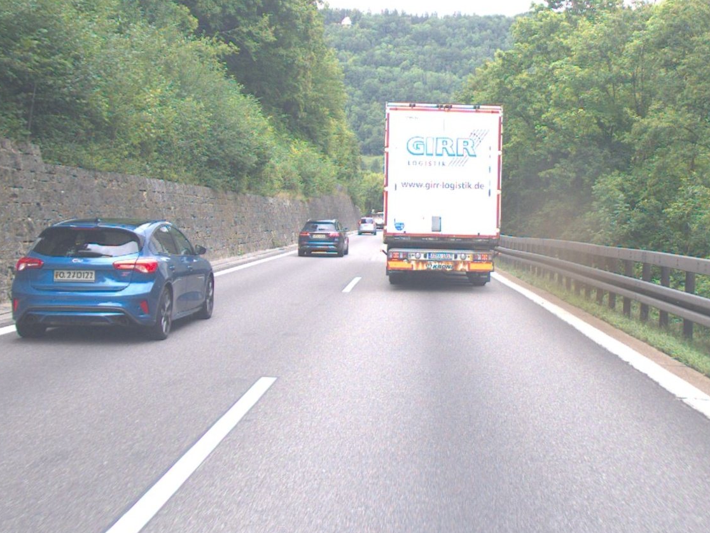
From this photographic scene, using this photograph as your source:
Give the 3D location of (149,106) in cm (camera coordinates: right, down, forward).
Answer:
(-547, -409, 2790)

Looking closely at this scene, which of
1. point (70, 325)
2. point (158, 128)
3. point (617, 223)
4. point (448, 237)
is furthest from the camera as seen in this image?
point (617, 223)

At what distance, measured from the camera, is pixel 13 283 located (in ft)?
37.5

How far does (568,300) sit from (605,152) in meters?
30.2

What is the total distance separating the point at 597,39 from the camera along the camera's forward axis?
163ft

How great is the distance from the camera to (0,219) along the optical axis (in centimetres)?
1726

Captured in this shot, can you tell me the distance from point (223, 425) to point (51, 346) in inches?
205

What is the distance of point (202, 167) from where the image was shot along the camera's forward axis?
35190mm

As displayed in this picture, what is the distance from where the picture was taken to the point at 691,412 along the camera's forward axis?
844 centimetres

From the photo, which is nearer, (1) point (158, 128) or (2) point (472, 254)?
(2) point (472, 254)

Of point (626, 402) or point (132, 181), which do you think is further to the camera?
point (132, 181)

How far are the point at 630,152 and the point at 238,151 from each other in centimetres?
2311

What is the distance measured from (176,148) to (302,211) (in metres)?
35.5

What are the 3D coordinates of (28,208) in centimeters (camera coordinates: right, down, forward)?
(-572, -98, 1870)

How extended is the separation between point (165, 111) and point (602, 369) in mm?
22290

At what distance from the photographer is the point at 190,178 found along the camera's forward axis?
109 ft

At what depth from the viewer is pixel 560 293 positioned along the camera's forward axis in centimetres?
2223

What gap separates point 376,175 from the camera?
21.7 m

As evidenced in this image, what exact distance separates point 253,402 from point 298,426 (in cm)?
109

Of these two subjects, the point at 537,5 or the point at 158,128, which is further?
the point at 537,5

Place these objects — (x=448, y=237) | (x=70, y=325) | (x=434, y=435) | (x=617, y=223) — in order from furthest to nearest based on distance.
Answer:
(x=617, y=223), (x=448, y=237), (x=70, y=325), (x=434, y=435)

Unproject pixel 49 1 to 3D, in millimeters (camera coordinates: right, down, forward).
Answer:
(-5097, -4234, 17579)

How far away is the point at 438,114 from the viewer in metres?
21.5
